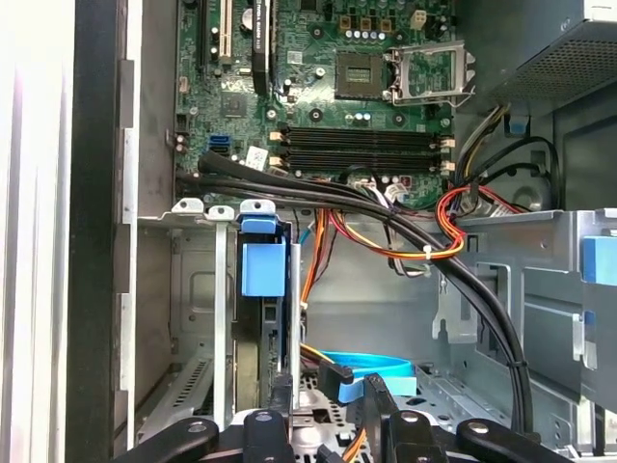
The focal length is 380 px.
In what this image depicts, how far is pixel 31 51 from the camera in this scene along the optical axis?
33.0 cm

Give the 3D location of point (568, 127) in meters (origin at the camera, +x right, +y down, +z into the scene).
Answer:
(0.240, -0.100, 0.348)

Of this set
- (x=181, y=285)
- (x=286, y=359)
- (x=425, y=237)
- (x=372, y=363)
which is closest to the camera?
(x=286, y=359)

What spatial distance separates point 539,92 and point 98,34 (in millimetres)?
314

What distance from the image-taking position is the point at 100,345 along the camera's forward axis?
0.166 meters

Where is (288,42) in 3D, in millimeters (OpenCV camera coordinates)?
(-18, -170, 335)

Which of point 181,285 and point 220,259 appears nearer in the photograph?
point 220,259

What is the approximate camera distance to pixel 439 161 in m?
0.329

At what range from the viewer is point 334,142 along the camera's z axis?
0.330 meters

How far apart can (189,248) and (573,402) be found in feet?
0.961

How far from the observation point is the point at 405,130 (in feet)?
1.122

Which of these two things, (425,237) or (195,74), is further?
(195,74)

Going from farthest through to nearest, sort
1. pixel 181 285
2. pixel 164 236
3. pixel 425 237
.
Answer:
pixel 181 285, pixel 164 236, pixel 425 237

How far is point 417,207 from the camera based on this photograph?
34.1cm

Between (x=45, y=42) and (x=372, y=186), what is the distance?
0.312 meters

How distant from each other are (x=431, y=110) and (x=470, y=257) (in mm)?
134

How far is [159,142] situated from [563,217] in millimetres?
272

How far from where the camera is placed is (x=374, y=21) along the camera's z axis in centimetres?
34.0

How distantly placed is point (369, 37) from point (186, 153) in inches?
7.57

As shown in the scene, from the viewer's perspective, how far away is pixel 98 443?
165 millimetres

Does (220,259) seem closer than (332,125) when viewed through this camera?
Yes

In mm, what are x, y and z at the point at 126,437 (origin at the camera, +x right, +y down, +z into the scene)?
(-84, 93, 174)

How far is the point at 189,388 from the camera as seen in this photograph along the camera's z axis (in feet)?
0.849
